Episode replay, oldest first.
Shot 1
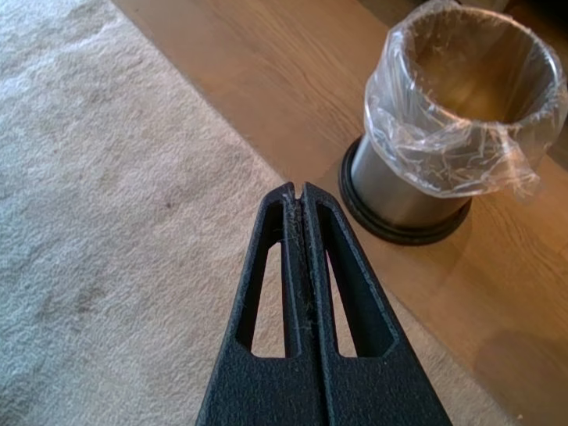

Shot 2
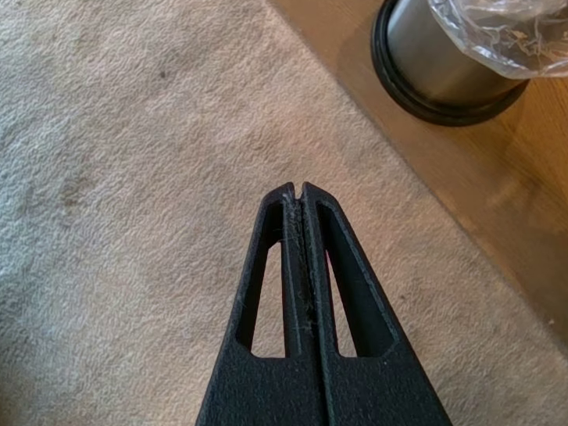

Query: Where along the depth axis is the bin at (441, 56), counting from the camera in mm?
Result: 625 millimetres
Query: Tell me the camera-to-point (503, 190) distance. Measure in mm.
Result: 725 millimetres
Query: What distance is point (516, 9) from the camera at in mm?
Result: 436 millimetres
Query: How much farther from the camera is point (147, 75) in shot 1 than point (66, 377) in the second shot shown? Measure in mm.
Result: 342 millimetres
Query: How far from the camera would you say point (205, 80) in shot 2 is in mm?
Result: 711 millimetres
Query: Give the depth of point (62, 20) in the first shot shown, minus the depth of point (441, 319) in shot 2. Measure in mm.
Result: 334 millimetres
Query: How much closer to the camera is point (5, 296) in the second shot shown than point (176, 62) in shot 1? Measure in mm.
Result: 361 millimetres
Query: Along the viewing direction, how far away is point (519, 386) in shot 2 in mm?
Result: 683 millimetres
